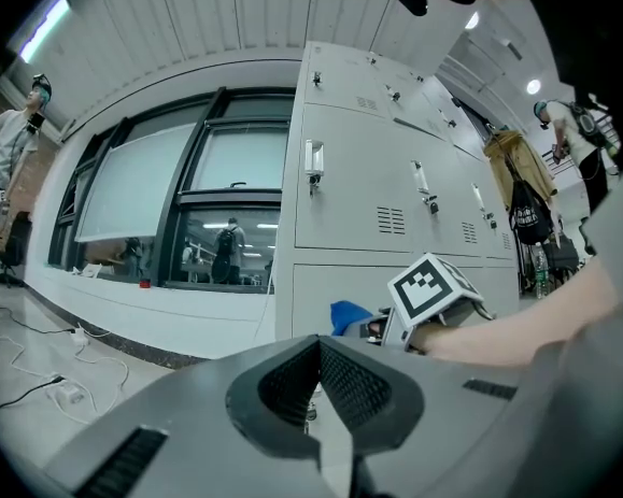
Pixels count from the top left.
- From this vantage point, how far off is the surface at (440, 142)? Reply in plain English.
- Approximately 17.5in.
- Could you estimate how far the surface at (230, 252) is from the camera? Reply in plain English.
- That's 43.0in.
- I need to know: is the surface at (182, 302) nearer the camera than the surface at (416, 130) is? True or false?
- false
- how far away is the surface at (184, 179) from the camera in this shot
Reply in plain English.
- About 42.4in from the camera.
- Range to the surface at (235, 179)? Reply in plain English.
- Roughly 46.4in.
